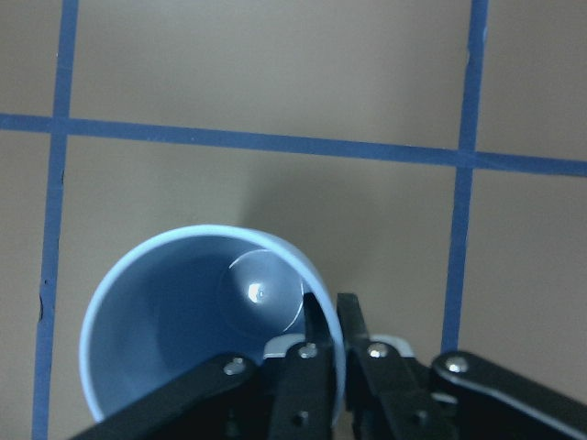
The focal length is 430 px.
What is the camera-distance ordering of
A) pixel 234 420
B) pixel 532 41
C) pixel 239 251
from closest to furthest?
pixel 234 420 < pixel 239 251 < pixel 532 41

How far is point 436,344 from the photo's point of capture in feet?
0.820

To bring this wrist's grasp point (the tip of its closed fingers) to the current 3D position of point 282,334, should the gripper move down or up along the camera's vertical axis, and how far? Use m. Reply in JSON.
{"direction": "down", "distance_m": 0.022}

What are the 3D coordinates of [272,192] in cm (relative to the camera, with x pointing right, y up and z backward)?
(-1.6, 1.5, -24.9)

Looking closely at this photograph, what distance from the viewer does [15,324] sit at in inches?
9.96

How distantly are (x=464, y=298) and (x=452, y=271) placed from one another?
0.017m

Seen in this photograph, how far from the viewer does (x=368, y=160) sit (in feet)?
0.812

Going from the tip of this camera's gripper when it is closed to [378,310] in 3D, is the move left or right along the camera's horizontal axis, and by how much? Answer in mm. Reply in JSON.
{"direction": "right", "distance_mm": 34}

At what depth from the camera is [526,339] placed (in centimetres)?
25.0

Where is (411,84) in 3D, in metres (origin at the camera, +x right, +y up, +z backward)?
(0.063, 0.077, -0.246)

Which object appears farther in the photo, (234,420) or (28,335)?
(28,335)

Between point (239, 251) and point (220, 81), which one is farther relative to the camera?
point (220, 81)

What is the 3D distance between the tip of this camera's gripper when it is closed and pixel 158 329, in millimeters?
69

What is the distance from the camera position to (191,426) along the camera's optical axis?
0.099 meters

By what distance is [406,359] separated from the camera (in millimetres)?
113

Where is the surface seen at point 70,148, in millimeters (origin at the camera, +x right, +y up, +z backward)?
(-134, 41, -249)

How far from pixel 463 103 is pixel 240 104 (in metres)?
0.128

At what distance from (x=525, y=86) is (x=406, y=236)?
109mm

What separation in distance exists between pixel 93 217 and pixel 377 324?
0.582ft

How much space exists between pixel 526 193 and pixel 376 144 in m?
0.091

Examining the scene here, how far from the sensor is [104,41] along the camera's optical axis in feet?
0.813

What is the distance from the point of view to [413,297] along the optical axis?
249mm

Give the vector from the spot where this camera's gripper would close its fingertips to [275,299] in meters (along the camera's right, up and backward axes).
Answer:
(-0.025, -0.004, -0.065)

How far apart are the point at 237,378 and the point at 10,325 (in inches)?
8.53

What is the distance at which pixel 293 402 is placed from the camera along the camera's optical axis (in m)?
0.088

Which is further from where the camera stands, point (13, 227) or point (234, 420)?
point (13, 227)

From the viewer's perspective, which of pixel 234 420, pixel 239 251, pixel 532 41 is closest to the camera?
pixel 234 420
